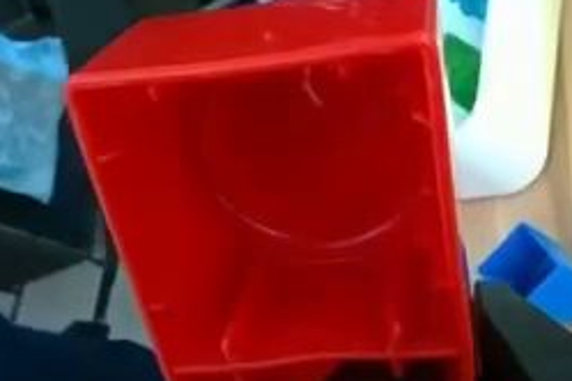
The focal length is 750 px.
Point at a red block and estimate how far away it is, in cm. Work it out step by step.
Pixel: (258, 111)
Opposite edges: (141, 304), (463, 267)
Span in pixels = sqrt((463 - 141)^2 + (304 - 267)^2) = 324 px
Physical span ≈ 2.9 cm
Depth = focal length * physical span / span in pixels = 750 * 2.9 / 324 = 6.7 cm
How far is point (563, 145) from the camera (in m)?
0.409
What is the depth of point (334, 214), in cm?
6.9
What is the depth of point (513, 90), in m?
0.370
